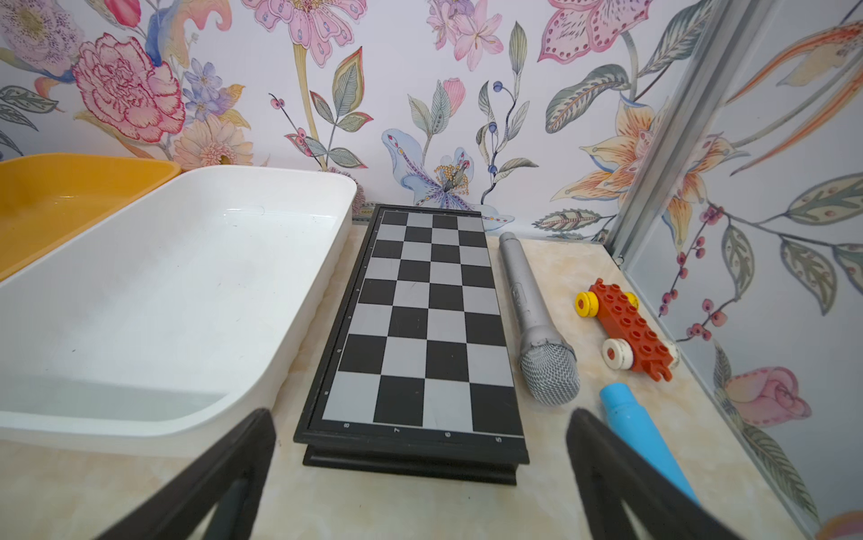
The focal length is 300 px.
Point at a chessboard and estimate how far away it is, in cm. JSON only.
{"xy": [420, 317], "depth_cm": 29.1}
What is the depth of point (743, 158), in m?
0.323
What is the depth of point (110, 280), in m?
0.327
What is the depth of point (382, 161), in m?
0.467
